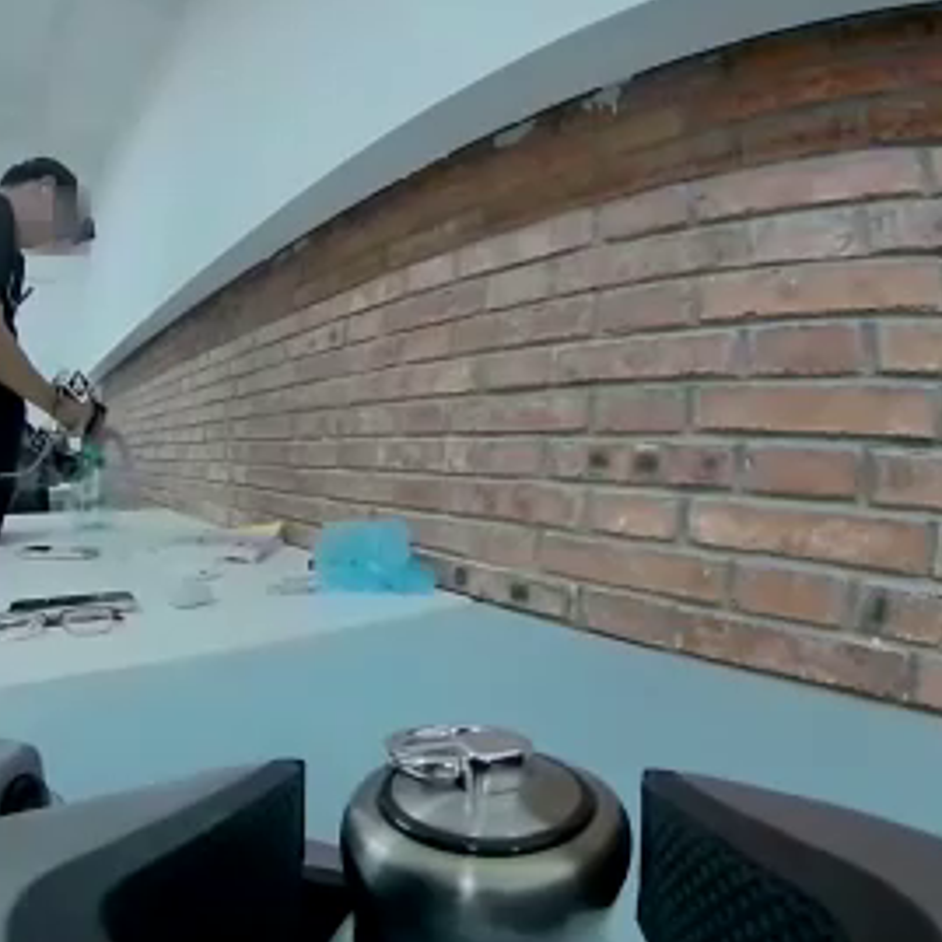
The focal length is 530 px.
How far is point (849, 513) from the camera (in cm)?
40.9
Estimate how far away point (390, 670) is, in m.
0.479
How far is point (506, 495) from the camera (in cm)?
68.5
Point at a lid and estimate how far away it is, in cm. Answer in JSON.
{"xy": [485, 870], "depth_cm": 6.9}
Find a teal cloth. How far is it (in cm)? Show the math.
Pixel: (376, 562)
Opposite edges: (313, 556), (421, 556)
Size in pixels = 421 - 313 = 108 px
Physical size ~ 16.2 cm
Distance from the camera = focal length * physical size / size in pixels = 530 * 16.2 / 108 = 79.5 cm
